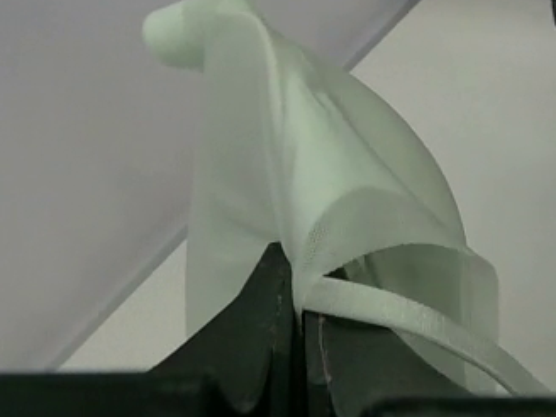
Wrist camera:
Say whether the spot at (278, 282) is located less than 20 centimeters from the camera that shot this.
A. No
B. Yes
B. Yes
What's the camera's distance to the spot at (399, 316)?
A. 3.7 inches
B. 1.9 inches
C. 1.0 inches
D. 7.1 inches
A. 3.7 inches
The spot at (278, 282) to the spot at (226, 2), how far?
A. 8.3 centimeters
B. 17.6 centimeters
A. 8.3 centimeters
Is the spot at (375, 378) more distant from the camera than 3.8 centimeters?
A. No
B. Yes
B. Yes
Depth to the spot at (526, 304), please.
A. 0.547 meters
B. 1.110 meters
A. 0.547 meters
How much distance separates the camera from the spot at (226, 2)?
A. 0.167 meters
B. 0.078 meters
A. 0.167 meters
